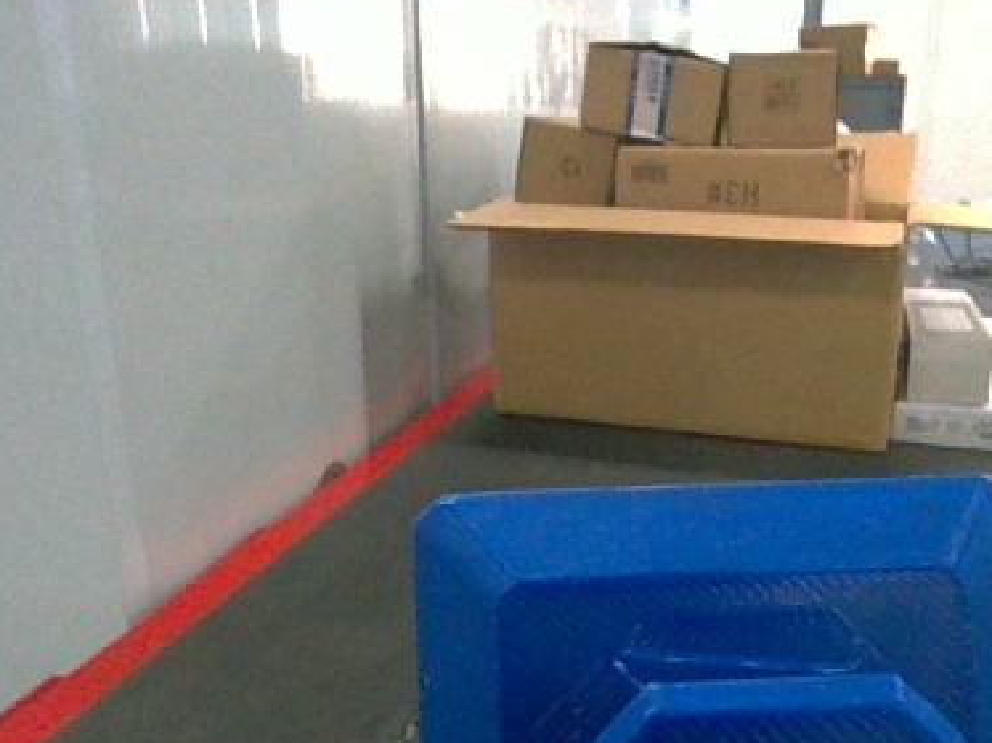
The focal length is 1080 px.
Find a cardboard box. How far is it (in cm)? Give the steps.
Location: (645, 91)
Edges: (585, 83), (722, 101)
Size in pixels = sqrt((722 - 585)**2 + (101 - 83)**2) = 138 px
Physical size ~ 15.5 cm
Distance from the camera = focal length * physical size / size in pixels = 1080 * 15.5 / 138 = 121.3 cm
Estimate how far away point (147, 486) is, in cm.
83.3
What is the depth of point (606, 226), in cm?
110.3
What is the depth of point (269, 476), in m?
1.006
